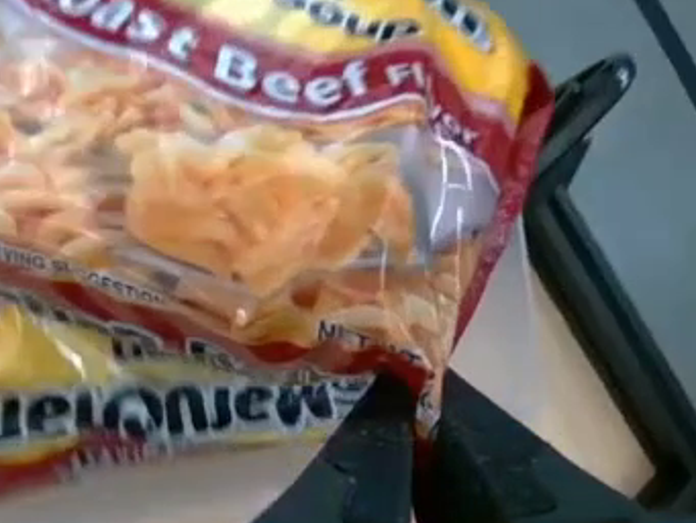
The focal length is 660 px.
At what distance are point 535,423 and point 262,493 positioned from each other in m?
0.117

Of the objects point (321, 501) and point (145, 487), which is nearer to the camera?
point (321, 501)

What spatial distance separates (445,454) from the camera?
7.9cm

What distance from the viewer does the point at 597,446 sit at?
0.280m

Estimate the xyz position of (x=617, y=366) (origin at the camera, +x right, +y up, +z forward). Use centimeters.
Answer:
(11.4, -4.4, 27.8)

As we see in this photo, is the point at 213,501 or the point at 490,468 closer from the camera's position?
the point at 490,468

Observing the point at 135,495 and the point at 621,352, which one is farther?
the point at 621,352

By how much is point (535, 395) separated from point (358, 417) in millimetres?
205

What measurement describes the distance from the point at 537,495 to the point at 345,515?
1.9cm

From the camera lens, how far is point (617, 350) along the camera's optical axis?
275 mm

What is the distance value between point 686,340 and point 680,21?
0.703m

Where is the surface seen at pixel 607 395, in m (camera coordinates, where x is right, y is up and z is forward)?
(0.112, -0.058, 0.285)

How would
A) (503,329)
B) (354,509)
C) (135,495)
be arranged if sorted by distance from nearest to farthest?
(354,509) < (135,495) < (503,329)

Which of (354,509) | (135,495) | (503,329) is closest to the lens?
(354,509)

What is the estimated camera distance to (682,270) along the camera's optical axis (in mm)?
1363

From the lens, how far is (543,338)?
27.4 cm

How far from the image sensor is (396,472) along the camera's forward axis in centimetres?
6.9

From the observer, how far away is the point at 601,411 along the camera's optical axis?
0.282 meters

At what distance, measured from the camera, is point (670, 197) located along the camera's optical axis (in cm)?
138.6

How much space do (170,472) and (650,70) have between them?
1477 mm

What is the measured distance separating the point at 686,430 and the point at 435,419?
0.244 meters

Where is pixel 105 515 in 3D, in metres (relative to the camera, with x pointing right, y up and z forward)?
(-0.078, -0.082, 0.208)

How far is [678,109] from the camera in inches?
56.59
